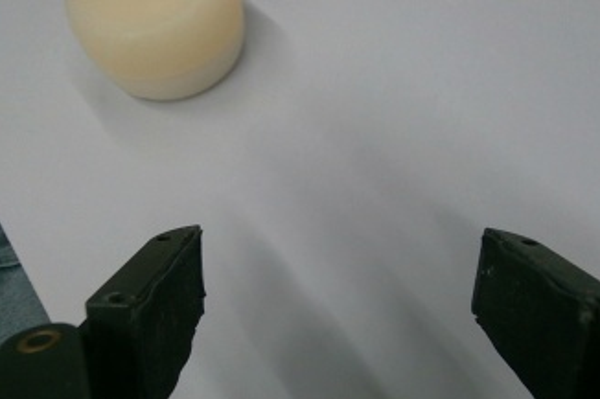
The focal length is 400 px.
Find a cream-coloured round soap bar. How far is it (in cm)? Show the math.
Position in the image: (162, 45)
Opposite edges: (85, 49), (240, 49)
Span in pixels = 240 − 85 = 155 px
Real span ≈ 5.7 cm
Depth = focal length × real span / span in pixels = 400 × 5.7 / 155 = 14.7 cm
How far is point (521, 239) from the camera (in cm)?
8.8
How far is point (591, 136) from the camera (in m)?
0.15
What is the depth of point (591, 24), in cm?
16.3
